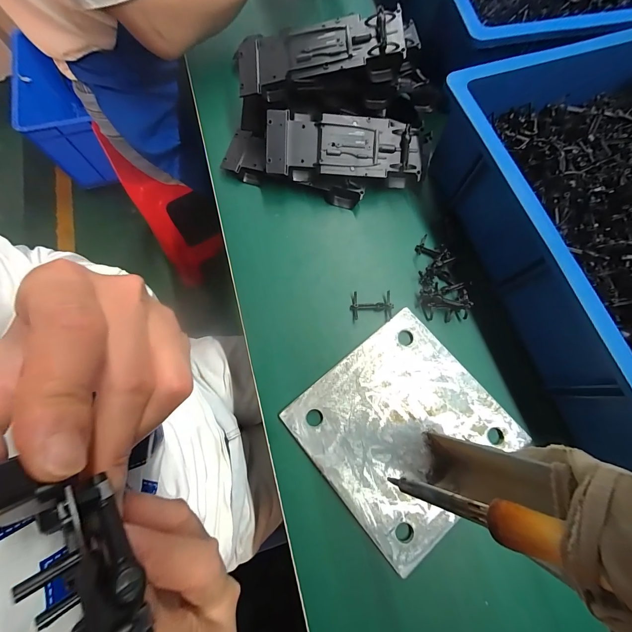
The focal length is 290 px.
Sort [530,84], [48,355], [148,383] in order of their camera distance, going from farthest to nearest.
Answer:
[530,84]
[148,383]
[48,355]

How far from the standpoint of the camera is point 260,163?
0.40 metres

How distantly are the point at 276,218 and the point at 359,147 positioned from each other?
0.447 ft

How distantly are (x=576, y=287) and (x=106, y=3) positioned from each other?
598 mm

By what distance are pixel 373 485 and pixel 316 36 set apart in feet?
1.67

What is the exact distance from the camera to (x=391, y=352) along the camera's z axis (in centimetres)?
34.0

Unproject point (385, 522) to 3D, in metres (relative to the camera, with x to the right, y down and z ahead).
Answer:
(0.070, 0.207, 0.292)

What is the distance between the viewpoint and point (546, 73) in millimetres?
340

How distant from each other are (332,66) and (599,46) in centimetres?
30.9

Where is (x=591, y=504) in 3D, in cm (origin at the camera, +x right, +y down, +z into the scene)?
(11.8, 8.1, 12.5)

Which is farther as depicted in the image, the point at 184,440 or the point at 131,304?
the point at 184,440

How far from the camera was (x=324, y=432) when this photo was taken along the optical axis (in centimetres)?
31.4

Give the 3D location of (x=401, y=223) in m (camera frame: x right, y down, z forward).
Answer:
(0.116, -0.126, 0.398)

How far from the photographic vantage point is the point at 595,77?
361 millimetres

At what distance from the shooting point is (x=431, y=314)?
1.179 ft

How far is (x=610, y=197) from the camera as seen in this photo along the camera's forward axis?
349mm

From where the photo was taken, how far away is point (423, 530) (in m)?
0.29

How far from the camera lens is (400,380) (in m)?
0.33

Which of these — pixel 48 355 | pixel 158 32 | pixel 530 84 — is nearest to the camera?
pixel 48 355

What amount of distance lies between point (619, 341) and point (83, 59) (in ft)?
2.60

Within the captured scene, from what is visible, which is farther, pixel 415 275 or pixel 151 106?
pixel 151 106

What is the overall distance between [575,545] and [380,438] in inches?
7.83

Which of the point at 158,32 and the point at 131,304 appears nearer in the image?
the point at 131,304
